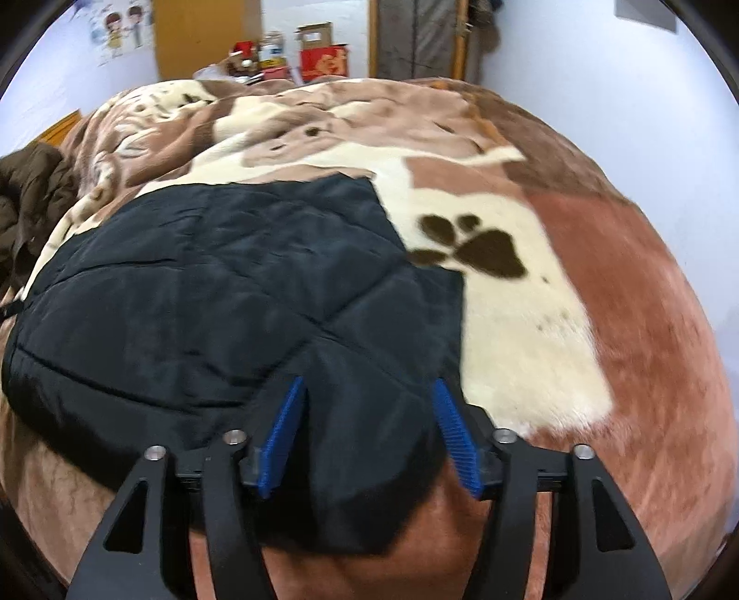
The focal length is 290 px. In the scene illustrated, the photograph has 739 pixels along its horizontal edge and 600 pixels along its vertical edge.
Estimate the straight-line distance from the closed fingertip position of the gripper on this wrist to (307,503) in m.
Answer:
0.063

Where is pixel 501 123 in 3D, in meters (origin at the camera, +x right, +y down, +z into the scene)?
(0.270, -0.378, 0.437)

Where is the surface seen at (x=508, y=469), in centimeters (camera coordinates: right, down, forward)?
(3.7, 4.1, 5.9)

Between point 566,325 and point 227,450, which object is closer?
point 227,450

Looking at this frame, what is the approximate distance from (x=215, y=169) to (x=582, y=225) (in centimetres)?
59.2

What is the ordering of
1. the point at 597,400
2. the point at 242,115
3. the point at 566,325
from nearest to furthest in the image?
the point at 597,400 → the point at 566,325 → the point at 242,115

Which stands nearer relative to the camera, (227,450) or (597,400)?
(227,450)

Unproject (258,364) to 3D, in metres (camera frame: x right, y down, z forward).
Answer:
(-0.052, 0.026, 0.128)

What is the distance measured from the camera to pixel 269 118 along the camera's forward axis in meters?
0.485

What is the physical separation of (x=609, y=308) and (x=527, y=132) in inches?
16.50

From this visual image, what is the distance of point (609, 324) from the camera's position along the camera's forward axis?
0.586 ft

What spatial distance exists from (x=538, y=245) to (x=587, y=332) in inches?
4.12

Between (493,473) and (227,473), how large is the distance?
6.9cm

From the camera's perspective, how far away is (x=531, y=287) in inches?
8.62

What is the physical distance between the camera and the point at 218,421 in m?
0.115

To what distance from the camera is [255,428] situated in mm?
76

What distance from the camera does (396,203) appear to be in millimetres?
306

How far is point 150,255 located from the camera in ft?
0.477

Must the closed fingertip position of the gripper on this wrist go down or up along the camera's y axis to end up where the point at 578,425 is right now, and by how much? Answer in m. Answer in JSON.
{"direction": "down", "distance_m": 0.046}

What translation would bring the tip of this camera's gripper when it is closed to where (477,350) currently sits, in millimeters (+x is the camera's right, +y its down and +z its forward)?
(80, -8, 69)

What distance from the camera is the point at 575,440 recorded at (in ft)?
0.481

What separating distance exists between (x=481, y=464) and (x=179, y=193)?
279 mm

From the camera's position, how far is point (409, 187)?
1.059ft

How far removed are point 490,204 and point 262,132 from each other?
0.477 meters

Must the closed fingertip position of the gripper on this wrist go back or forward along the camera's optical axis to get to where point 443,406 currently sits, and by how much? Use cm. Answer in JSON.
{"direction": "back", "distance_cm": 2.8}

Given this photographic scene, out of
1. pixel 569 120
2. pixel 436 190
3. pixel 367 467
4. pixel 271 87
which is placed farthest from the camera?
pixel 569 120

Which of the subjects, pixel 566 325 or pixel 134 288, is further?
pixel 566 325
